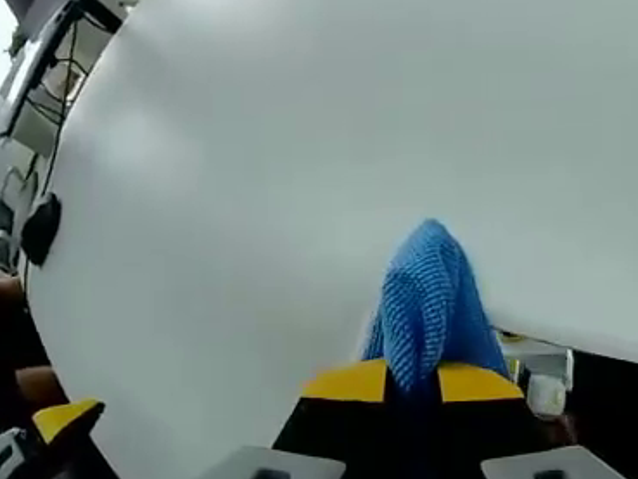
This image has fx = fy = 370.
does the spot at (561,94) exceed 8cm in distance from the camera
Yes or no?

yes

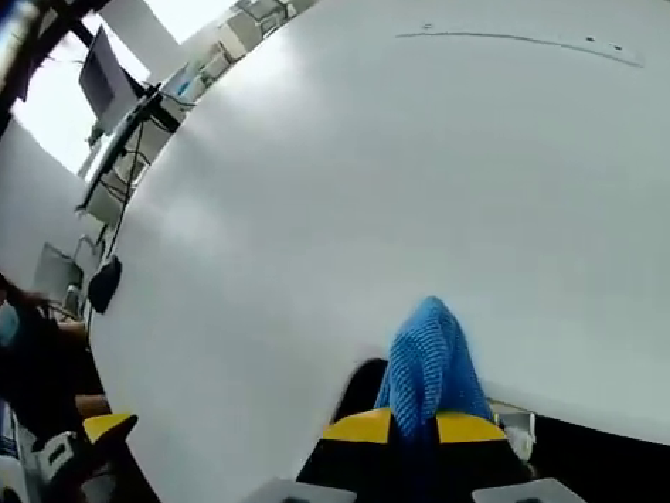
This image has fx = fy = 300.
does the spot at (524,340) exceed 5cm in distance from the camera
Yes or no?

yes

